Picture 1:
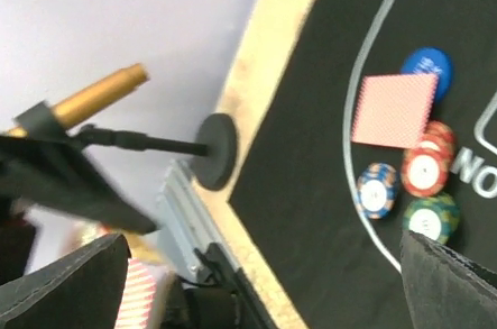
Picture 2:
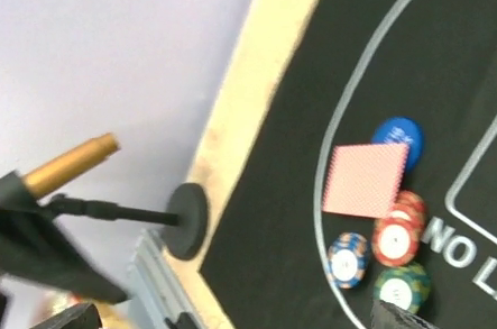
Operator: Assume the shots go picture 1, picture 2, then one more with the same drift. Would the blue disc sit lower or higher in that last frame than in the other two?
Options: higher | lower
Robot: lower
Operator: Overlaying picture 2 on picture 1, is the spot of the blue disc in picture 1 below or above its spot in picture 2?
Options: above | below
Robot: above
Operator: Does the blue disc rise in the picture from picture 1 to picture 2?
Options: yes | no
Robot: no
